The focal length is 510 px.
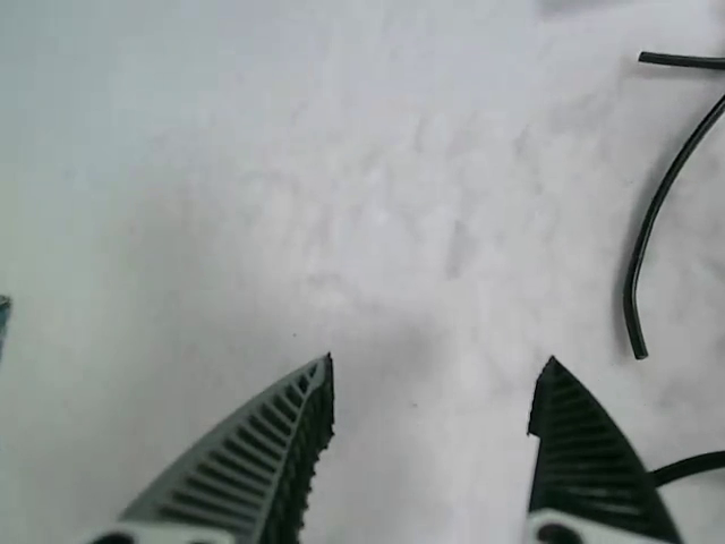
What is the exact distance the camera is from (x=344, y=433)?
153 millimetres

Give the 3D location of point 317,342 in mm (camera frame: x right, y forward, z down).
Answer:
(-11, 161, 24)

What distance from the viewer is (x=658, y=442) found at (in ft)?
0.464

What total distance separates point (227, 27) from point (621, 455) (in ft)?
0.622

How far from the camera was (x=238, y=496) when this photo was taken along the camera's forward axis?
84 millimetres

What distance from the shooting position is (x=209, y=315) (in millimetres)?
169

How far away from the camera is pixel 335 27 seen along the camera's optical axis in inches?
7.52

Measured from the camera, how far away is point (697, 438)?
0.460ft

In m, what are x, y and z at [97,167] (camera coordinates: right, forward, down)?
(-0.094, 0.191, -0.036)

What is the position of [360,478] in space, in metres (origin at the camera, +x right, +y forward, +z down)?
(0.003, 0.149, 0.061)

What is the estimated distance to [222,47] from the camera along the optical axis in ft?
0.644

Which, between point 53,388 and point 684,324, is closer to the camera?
point 684,324

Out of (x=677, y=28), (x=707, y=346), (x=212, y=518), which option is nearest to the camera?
(x=212, y=518)

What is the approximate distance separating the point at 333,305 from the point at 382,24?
105mm

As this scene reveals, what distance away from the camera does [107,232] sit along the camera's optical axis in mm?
183

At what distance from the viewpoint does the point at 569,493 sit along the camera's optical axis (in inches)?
3.56

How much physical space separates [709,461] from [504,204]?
0.295ft

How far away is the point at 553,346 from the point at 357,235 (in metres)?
0.068

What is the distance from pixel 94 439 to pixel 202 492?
0.099m

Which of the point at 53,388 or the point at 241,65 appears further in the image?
the point at 241,65

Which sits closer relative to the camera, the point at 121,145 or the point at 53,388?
the point at 53,388

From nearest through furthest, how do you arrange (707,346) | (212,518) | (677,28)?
(212,518) → (707,346) → (677,28)

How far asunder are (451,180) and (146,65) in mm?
126
